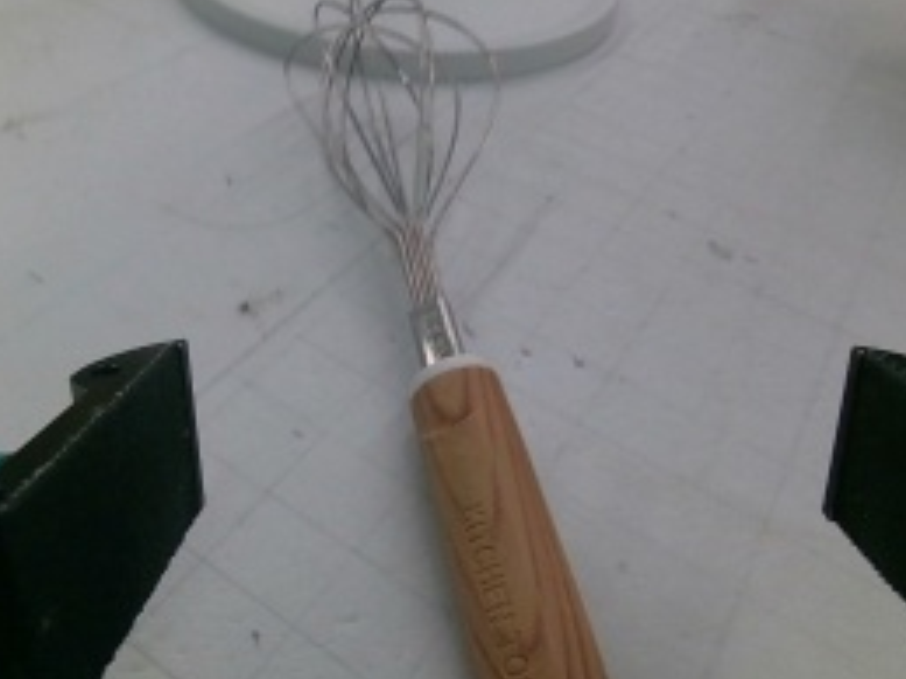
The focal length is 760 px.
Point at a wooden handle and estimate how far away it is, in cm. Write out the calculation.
Location: (533, 645)
Edges: (457, 588), (565, 557)
Apparent size = √((565 − 457)² + (588 − 557)²) = 112 px
True size ≈ 2.1 cm
Depth = focal length × true size ÷ apparent size = 760 × 2.1 ÷ 112 = 14.2 cm
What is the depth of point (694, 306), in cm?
22.4
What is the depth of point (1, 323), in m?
0.19
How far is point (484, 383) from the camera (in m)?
0.17
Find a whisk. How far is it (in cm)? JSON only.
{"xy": [390, 113], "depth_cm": 28.1}
